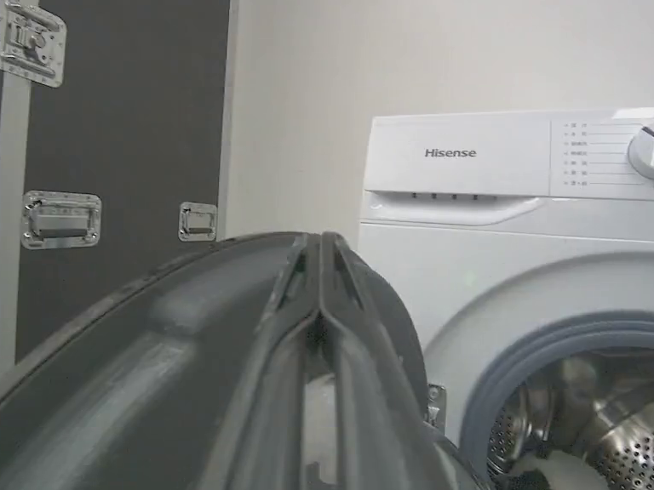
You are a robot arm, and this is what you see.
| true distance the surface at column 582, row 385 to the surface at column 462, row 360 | 130 mm |
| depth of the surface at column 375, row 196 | 485 mm |
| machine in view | Yes |
